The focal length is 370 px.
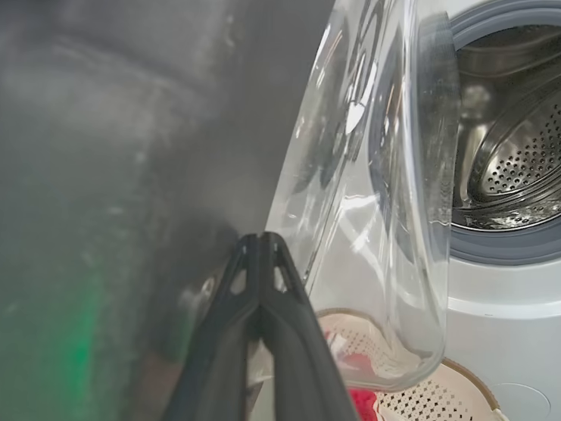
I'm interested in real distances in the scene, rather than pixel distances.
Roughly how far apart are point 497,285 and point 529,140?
33.5 cm

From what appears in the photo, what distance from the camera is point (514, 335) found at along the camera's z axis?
538mm

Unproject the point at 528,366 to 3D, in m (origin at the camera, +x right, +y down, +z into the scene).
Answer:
(0.353, 0.223, 0.556)

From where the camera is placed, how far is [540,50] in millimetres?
588

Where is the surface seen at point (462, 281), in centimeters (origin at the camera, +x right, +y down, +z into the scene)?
(25.4, 9.9, 54.3)

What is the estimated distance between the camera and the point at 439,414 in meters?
0.60

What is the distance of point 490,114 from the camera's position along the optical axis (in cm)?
70.1

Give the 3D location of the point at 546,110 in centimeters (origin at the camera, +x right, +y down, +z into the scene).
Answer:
(47.6, -18.0, 66.5)

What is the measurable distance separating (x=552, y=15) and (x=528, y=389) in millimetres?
515

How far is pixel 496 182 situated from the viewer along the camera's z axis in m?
0.76

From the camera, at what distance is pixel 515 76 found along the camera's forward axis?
0.65 meters

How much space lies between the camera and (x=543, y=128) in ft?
2.24

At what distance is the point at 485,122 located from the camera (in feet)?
2.33

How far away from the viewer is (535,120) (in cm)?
68.1
